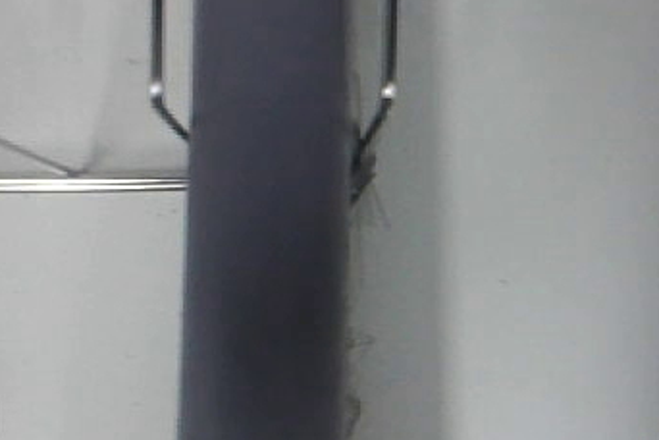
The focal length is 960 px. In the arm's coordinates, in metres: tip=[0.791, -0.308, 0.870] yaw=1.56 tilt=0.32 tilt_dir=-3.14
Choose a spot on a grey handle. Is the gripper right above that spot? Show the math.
Grey handle: pixel (266, 222)
Spot straight below the gripper: (327, 355)
Offset right in the image ≈ -0.010 m
Offset up in the image ≈ 0.021 m
Image right, in the arm's axes = (cos(yaw), sin(yaw)) = (cos(1.56), sin(1.56)) = (0.011, 1.000)
Image up, in the arm's axes = (-sin(yaw), cos(yaw)) = (-1.000, 0.011)
Move = offset right · image right + offset up · image up = -0.010 · (0.011, 1.000) + 0.021 · (-1.000, 0.011) = (-0.021, -0.010) m
New position = tip + move = (0.791, -0.308) + (-0.021, -0.010) = (0.770, -0.318) m
Distance to move = √((-0.021)² + (-0.010)²) = 0.023 m
Lined up (within 0.02 m)? 0.023 ≥ 0.02, so no
